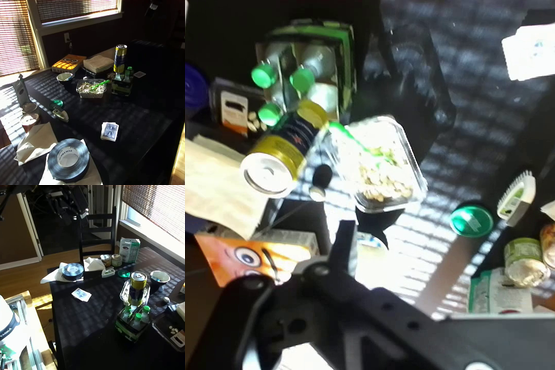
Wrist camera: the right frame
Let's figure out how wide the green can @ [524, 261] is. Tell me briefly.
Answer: Something like 8.0 cm.
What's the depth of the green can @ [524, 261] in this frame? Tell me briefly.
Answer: It's about 75.7 cm away.
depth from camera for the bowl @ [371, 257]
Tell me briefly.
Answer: About 84.8 cm.
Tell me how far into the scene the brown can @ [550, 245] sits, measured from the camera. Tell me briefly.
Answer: Around 74.1 cm.
